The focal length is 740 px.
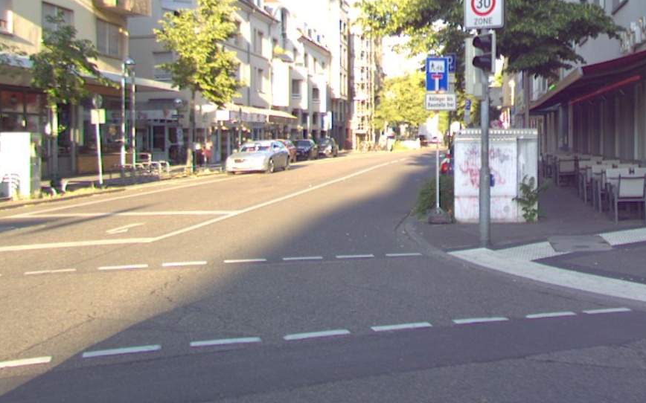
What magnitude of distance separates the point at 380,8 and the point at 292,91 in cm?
5238

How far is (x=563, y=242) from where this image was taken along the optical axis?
36.1 ft

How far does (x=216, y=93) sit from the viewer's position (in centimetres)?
3409

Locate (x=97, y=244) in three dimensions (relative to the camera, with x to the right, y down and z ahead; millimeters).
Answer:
(-3254, 583, 11955)

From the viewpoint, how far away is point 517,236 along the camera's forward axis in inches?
461

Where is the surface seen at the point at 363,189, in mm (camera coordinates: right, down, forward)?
(1242, -324, 22264)

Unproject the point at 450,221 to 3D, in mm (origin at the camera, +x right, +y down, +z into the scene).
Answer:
(2289, 365, 13205)

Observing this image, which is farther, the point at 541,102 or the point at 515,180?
the point at 541,102

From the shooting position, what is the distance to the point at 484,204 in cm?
1294

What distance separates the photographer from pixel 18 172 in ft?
66.6

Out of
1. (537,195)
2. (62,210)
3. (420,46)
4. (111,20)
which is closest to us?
(537,195)

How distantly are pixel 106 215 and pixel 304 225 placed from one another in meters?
4.96

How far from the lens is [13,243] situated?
12.5 metres

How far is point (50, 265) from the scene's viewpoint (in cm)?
1000

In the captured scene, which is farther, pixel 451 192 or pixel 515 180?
pixel 451 192

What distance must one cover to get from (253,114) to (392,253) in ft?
152

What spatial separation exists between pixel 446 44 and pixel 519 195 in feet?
57.2

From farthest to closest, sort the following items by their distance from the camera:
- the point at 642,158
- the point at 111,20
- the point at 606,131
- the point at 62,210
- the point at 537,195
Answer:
the point at 111,20 > the point at 606,131 > the point at 62,210 > the point at 642,158 > the point at 537,195

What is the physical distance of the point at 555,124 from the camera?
33.5m

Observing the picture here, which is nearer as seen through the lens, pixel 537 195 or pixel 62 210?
pixel 537 195

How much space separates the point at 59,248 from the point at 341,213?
5954 millimetres

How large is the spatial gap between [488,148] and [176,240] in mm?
5345

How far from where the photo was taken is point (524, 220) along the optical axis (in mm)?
12843
